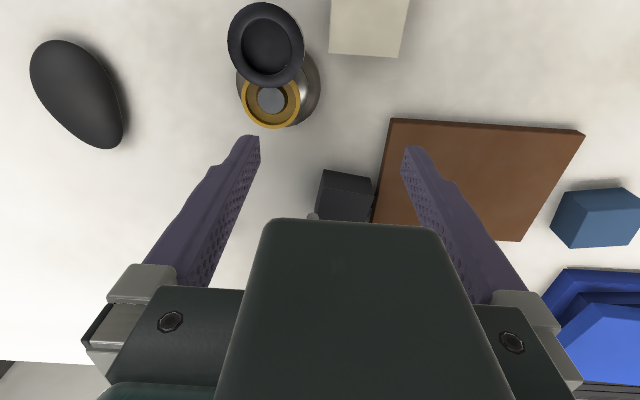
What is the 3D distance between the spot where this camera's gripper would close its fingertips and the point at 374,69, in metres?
0.221

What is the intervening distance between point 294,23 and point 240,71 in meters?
0.064

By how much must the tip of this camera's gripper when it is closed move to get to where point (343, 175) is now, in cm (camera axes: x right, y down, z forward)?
(2.6, -0.8, 24.4)

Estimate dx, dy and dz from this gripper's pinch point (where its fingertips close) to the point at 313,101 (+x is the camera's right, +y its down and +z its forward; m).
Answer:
(-0.014, -0.091, 0.182)

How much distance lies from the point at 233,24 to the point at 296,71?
0.064 m

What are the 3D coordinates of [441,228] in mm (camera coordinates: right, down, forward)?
(45, 11, 108)

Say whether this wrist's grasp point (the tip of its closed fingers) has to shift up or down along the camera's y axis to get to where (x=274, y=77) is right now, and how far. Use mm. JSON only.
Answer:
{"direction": "up", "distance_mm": 87}

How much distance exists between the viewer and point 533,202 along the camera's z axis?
41.7 cm

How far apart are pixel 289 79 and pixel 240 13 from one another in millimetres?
64

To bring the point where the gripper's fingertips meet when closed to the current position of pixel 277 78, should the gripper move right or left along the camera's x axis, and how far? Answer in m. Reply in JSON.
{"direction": "left", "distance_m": 0.046}

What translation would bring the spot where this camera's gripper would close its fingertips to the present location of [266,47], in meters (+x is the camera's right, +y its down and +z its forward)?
(-0.056, -0.114, 0.101)

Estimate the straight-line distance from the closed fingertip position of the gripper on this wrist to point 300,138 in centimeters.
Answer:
23.3

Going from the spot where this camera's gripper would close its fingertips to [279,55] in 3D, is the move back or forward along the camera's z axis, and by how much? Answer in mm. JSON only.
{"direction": "forward", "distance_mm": 105}

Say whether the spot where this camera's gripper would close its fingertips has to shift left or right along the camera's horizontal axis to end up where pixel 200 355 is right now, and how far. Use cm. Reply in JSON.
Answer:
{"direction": "left", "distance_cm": 2.8}

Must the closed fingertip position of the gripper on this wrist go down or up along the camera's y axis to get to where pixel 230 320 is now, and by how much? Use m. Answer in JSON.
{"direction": "down", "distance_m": 0.050}

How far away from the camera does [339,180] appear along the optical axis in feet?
1.304

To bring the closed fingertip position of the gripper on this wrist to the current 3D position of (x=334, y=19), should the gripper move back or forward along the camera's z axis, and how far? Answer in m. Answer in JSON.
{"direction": "forward", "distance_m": 0.103}

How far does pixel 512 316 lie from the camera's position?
63 mm

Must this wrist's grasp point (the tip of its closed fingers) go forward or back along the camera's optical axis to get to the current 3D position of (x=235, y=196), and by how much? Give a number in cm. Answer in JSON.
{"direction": "back", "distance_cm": 4.5}

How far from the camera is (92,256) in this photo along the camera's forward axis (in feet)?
1.751
